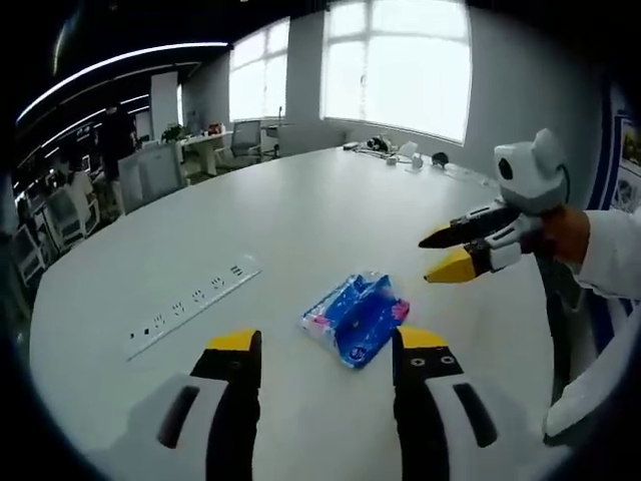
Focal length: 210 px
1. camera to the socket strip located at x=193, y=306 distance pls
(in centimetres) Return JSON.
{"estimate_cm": 27.0}
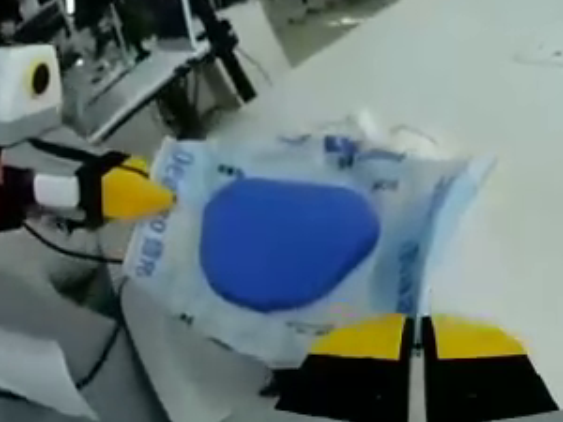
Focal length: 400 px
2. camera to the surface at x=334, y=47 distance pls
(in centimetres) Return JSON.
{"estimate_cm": 77.3}
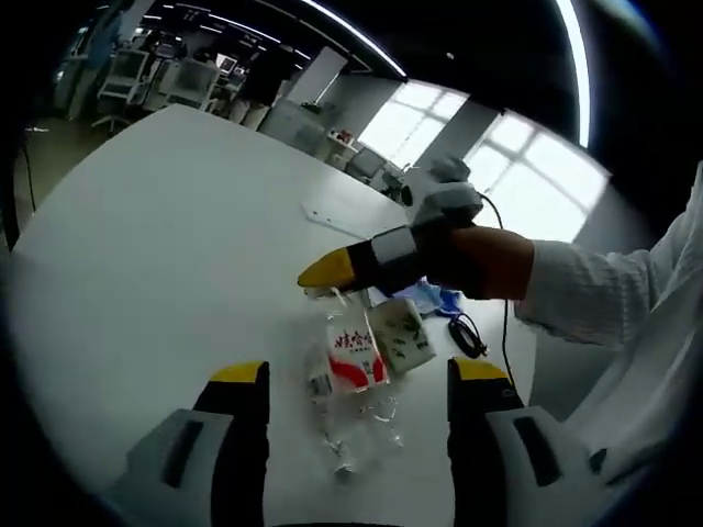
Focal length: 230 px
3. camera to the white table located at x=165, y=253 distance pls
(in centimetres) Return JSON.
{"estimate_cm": 17.2}
